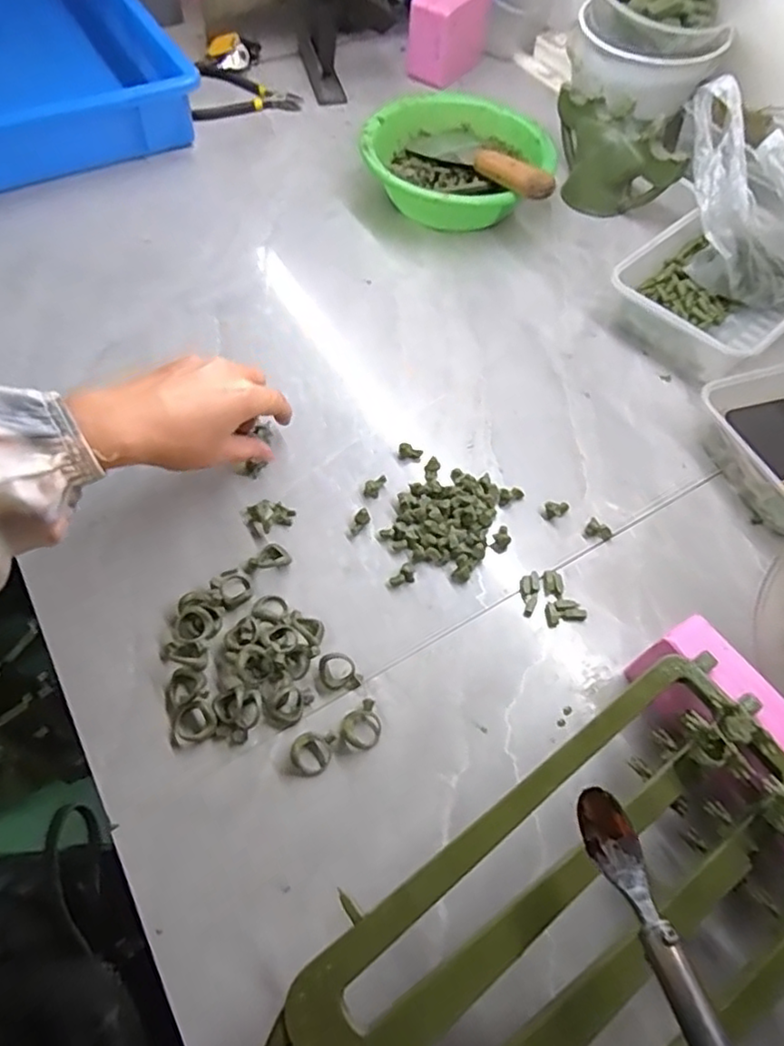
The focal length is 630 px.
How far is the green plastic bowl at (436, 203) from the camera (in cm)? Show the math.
Edges: (362, 159), (557, 159)
True span ≈ 21.7 cm
Span in the image = 557 − 362 = 195 px
Depth = focal length × true span ÷ span in the image = 630 × 21.7 ÷ 195 = 70.1 cm
